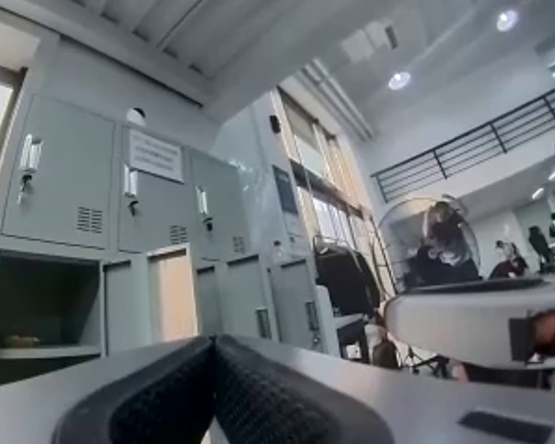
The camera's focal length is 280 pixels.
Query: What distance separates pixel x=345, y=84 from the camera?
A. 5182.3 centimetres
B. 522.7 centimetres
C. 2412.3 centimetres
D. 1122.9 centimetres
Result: B
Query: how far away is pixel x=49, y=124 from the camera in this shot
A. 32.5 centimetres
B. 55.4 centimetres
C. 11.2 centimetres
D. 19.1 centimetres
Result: B
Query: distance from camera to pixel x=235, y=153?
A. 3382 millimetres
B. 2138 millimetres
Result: B
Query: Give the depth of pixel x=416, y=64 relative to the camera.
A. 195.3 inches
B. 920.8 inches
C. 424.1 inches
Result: A
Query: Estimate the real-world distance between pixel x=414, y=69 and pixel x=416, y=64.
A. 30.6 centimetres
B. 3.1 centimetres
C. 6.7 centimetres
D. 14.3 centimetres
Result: D
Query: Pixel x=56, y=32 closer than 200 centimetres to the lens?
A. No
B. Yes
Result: B
